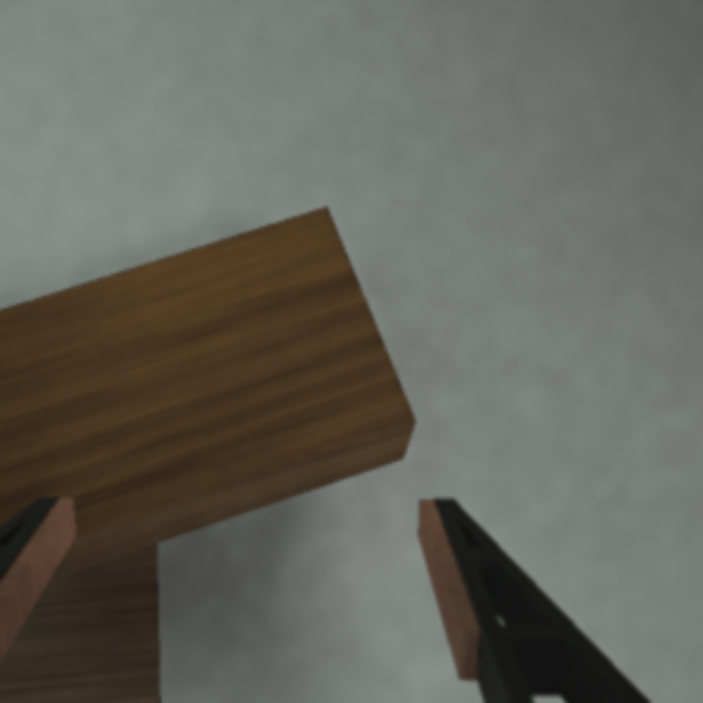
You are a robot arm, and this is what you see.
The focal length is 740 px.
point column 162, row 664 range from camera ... 15 centimeters
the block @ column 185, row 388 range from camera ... 14 centimeters
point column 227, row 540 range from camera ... 16 centimeters
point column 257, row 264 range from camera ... 15 centimeters
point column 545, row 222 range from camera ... 20 centimeters
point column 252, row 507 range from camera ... 16 centimeters
